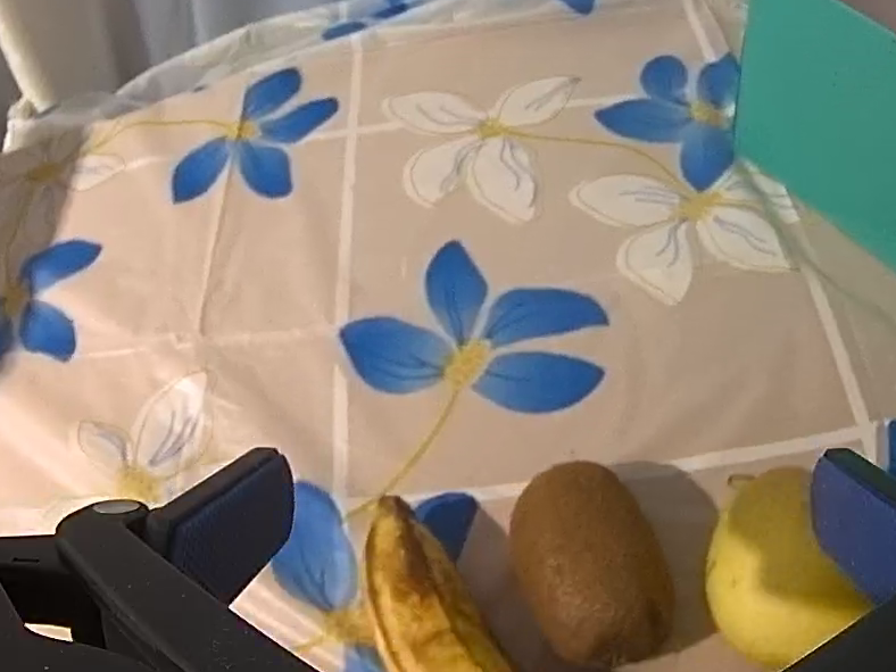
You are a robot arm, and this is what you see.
Prompt: Do you know how wide the kiwi is?
(1) 17 mm (2) 44 mm (3) 71 mm (4) 28 mm
Response: (2) 44 mm

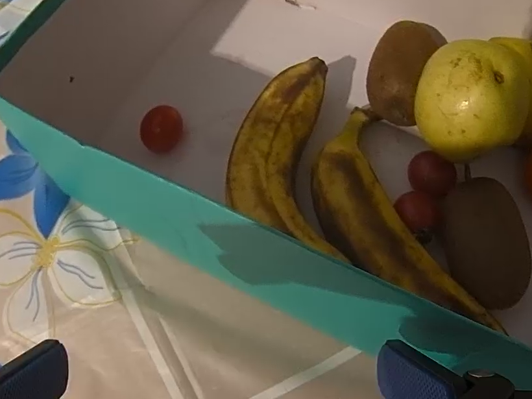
Prompt: Do you know how wide the tomato at (163, 124) is?
(1) 14 mm (2) 28 mm (3) 7 mm
Response: (2) 28 mm

